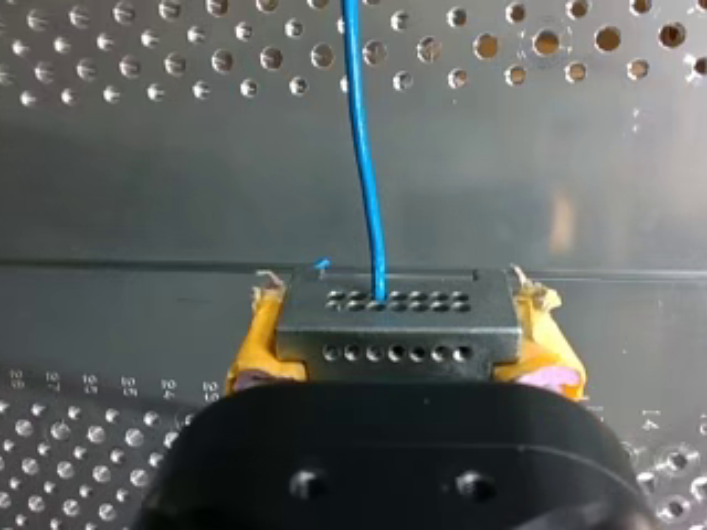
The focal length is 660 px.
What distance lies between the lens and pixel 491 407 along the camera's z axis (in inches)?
3.30

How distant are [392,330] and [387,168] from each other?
143mm

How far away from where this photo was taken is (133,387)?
11.98 inches

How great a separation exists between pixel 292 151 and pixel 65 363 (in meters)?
0.15

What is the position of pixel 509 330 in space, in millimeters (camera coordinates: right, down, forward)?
(27, 11, 113)

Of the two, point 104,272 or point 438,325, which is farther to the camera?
point 104,272

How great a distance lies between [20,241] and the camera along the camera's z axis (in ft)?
1.01

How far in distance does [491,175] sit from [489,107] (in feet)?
0.08

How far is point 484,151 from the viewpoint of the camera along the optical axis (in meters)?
0.24

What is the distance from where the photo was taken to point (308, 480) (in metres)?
0.08

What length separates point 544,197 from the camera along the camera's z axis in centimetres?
23.5

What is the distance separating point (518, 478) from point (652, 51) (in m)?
0.19

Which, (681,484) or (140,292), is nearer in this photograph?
(681,484)

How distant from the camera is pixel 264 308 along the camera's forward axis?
132 millimetres

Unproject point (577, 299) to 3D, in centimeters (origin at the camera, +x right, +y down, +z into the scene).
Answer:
(8.2, 1.2, 23.8)

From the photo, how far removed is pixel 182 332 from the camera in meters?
0.29

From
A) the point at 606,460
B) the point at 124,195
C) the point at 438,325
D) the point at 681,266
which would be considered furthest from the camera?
the point at 124,195

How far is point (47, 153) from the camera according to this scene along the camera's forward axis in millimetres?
294

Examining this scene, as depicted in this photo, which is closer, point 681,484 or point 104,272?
point 681,484

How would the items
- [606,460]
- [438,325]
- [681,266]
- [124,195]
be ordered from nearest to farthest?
1. [606,460]
2. [438,325]
3. [681,266]
4. [124,195]

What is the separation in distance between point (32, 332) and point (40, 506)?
90mm

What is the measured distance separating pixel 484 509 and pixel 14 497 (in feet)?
1.10

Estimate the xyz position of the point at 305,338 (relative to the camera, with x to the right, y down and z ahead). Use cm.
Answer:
(-0.8, 1.3, 11.8)
